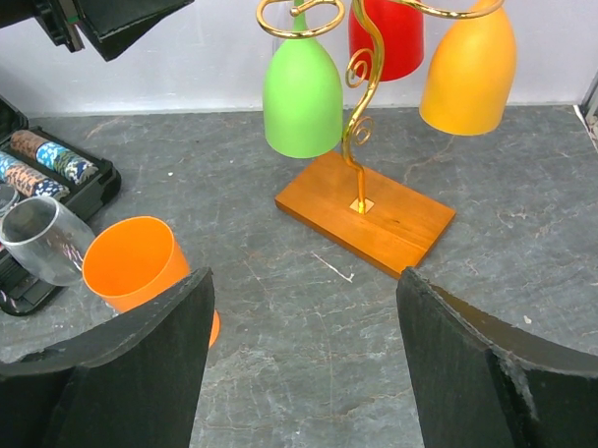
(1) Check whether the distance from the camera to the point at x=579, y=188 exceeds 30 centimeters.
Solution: yes
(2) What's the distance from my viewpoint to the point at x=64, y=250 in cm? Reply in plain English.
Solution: The picture puts the point at x=64, y=250 at a depth of 41.3 centimeters.
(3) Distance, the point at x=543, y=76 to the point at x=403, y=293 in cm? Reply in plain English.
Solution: In the real scene, the point at x=543, y=76 and the point at x=403, y=293 are separated by 67.6 centimeters, point to point.
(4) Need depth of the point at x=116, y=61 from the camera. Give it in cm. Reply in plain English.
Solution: The z-distance from the camera to the point at x=116, y=61 is 73.4 centimeters.
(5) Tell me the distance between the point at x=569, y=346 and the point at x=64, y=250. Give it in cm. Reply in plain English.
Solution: A straight line from the point at x=569, y=346 to the point at x=64, y=250 would be 52.5 centimeters long.
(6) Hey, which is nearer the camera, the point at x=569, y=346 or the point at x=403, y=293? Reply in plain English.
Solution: Checking the point at x=569, y=346 against the point at x=403, y=293, the one with less depth is the point at x=403, y=293.
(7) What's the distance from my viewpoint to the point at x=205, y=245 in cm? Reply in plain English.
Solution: In this image, the depth of the point at x=205, y=245 is roughly 58.1 centimeters.
